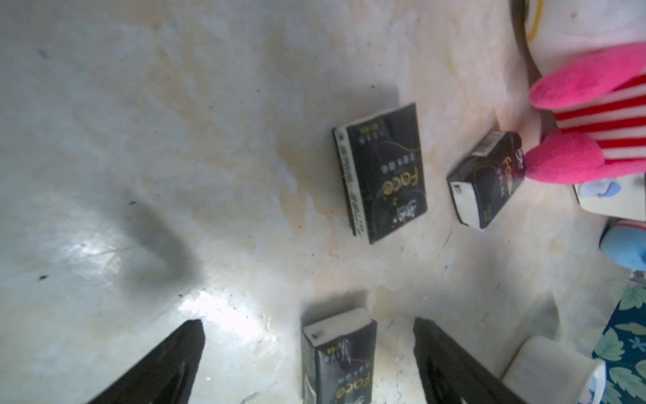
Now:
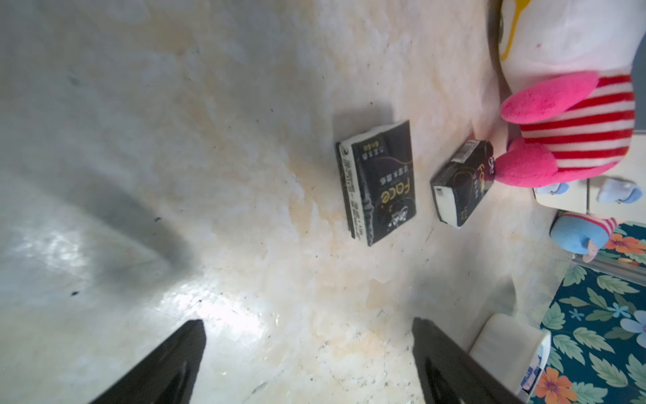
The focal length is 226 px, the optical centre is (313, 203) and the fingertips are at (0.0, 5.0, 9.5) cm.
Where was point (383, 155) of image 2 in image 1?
[384, 139]
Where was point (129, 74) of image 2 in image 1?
[100, 48]
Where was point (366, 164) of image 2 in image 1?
[364, 149]
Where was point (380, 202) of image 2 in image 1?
[382, 193]
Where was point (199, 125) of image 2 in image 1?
[177, 104]
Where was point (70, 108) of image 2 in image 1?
[40, 82]
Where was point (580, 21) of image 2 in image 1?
out of view
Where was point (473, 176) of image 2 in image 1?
[498, 170]
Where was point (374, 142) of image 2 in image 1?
[373, 125]
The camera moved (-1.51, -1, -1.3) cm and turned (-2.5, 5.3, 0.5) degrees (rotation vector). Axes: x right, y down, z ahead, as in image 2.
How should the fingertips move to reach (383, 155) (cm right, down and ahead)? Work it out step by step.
In image 1: (384, 139)
Lens distortion: small
With the camera's turn undone = (384, 139) rotated by (2.5, -5.3, -0.5) degrees = (362, 129)
Shift in y = 129 - 155 = -26 px
Pixels from centre = 129 - 203 = -74 px
Depth = (focal length · move down - pixels from centre · move ahead) / shift = (226 · (-1) - (-74) · (-1.3)) / (-26) = (-226 - 96.2) / (-26) = -322.2 / (-26) = 12.4 cm
Right of the camera = (x - centre x) · depth / focal length = (383 - 313) · 12.4 / 226 = 3.8 cm
Down from the camera = (y - centre y) · depth / focal length = (155 - 203) · 12.4 / 226 = -2.6 cm
Offset = (right, down, depth) - fingertips = (3.8, -2.6, 12.4) - (0.0, 5.0, 9.5) = (3.8, -7.6, 2.9) cm
Would closing now pinch that exact spot? no
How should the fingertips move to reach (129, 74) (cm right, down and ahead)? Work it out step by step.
In image 1: (100, 48)
Lens distortion: small
With the camera's turn undone = (100, 48) rotated by (2.5, -5.3, -0.5) degrees = (46, 18)
Shift in x = 46 - 129 = -83 px
Pixels from centre = 46 - 313 = -267 px
Depth = (focal length · move right - pixels from centre · move ahead) / shift = (226 · (-1.51) - (-267) · (-1.3)) / (-83) = (-341.26 - 347.1) / (-83) = -688.36 / (-83) = 8.3 cm
Right of the camera ≈ -6.8 cm
Down from the camera ≈ -4.4 cm
Offset = (right, down, depth) - fingertips = (-6.8, -4.4, 8.3) - (0.0, 5.0, 9.5) = (-6.8, -9.4, -1.2) cm
Would closing now pinch that exact spot? no
